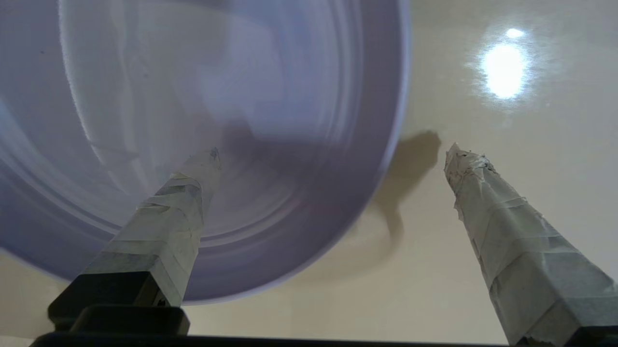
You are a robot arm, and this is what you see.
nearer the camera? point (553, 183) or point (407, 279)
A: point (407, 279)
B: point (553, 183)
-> B
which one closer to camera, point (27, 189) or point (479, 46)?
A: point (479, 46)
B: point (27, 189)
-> A
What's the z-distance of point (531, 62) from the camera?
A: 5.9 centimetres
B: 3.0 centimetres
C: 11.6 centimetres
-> C
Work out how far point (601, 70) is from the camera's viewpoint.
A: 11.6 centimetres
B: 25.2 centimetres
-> A
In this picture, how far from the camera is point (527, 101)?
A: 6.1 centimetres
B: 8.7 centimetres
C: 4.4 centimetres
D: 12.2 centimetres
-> D
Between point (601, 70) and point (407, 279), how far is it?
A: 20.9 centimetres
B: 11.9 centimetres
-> B
